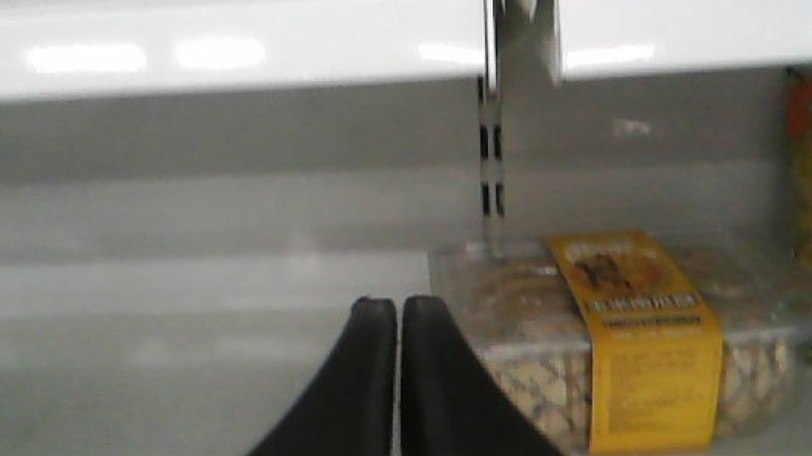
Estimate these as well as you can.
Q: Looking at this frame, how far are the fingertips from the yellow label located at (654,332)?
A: Approximately 0.345 m
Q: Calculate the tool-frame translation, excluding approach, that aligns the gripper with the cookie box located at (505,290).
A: Right by 0.076 m / down by 0.187 m
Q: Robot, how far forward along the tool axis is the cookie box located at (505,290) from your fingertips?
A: Approximately 0.335 m
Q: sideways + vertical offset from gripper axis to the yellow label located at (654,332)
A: Right by 0.148 m / down by 0.170 m
